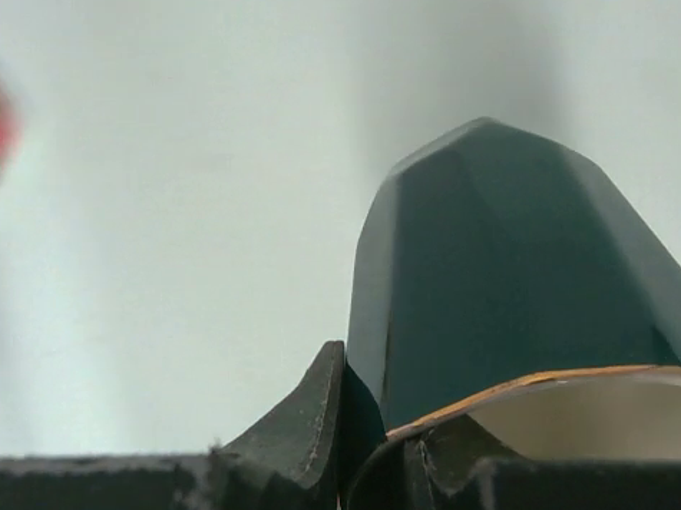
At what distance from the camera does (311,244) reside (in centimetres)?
39.9

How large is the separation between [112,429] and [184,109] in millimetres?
303

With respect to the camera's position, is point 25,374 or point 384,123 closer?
point 384,123

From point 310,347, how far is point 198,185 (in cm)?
15.4

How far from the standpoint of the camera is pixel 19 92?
0.54m

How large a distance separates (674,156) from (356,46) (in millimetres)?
202

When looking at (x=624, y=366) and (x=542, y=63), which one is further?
(x=542, y=63)

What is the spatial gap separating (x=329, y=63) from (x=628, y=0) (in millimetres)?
181

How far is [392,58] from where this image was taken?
0.36 m

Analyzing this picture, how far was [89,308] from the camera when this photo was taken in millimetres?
525

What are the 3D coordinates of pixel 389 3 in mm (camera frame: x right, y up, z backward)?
(31, 155, -355)

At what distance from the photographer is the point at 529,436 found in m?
0.19

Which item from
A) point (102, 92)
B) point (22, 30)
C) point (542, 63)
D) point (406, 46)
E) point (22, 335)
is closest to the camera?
point (542, 63)

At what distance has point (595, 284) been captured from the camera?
0.449ft

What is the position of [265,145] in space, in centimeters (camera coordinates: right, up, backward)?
(-5.3, 7.8, -41.0)

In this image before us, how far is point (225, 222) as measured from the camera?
0.43 m

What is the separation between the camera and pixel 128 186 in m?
0.48
